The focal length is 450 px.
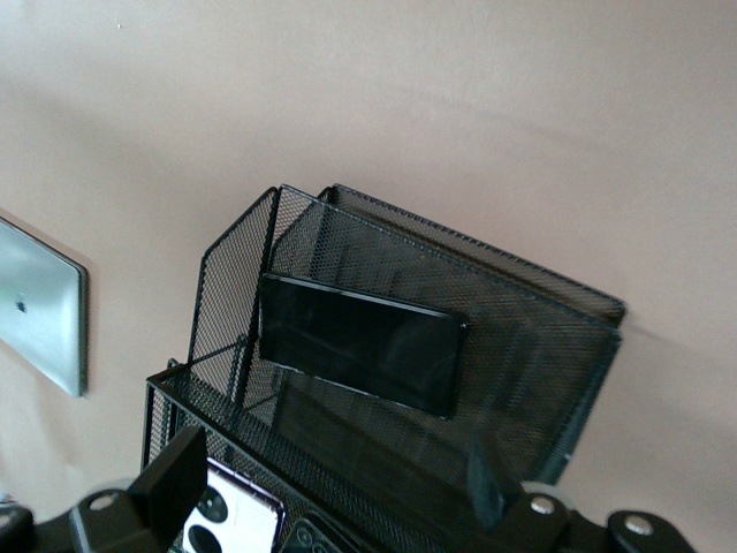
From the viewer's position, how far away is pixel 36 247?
2.060 ft

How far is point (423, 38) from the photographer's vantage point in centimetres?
31.8

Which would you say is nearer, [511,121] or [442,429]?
[511,121]

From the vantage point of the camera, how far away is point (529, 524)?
0.323 ft

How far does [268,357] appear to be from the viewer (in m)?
0.396

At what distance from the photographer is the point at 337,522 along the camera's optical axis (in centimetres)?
23.3

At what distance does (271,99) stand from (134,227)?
0.254 m

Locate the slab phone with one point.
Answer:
[359, 341]

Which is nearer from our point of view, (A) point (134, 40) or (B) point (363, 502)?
(B) point (363, 502)

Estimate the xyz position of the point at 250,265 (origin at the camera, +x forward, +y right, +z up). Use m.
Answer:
(0.337, -0.091, 0.010)

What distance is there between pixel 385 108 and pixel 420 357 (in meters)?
0.196

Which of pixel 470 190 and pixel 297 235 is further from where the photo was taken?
pixel 297 235

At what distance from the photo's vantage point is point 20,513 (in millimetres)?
105

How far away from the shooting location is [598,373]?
30.0 cm

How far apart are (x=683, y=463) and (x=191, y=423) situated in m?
0.332

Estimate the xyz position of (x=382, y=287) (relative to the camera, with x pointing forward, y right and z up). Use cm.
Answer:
(37.2, 1.0, -0.8)

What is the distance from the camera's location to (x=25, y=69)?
570 mm

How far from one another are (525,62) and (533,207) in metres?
0.095
